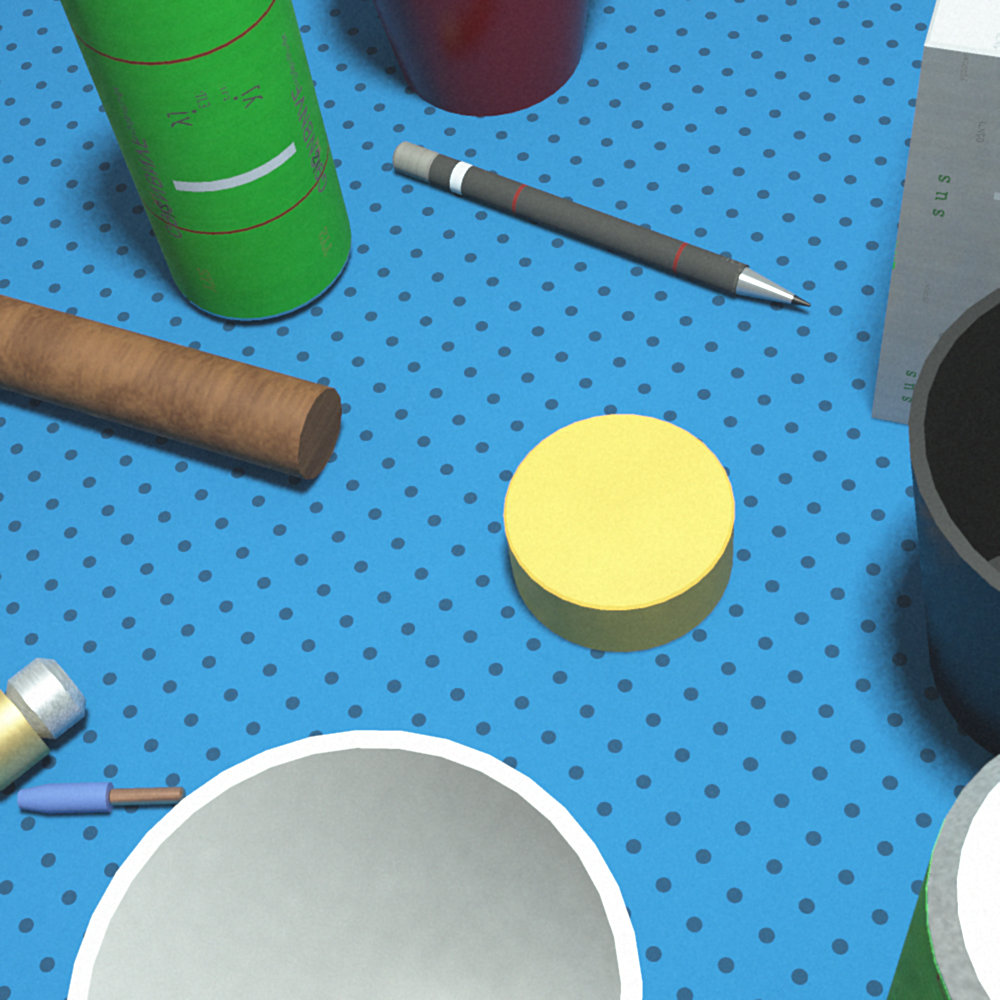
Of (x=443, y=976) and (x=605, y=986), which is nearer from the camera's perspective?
(x=605, y=986)

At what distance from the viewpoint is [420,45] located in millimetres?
496

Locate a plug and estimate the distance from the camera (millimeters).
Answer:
(93,797), 404 millimeters

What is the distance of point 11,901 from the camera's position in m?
0.40

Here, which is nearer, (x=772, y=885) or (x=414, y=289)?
(x=772, y=885)

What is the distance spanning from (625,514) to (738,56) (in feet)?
0.60

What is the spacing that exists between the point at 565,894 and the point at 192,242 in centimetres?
23.1

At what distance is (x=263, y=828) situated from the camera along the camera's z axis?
30.1 cm

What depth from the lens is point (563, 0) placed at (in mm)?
488

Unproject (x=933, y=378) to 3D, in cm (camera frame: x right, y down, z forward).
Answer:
(8.6, -2.4, 34.2)

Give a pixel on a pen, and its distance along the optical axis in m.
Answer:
[589,224], 0.481 m

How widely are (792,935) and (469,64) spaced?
26.2cm

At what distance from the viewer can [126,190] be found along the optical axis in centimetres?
51.8

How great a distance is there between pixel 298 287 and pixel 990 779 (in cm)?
26.7

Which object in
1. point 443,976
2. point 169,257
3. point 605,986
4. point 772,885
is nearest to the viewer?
point 605,986

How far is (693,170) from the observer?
1.638 ft

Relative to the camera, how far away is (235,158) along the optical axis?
428 millimetres

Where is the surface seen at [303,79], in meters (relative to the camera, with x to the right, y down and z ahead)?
(-0.050, -0.106, 0.434)

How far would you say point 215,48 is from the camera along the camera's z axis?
0.40 metres
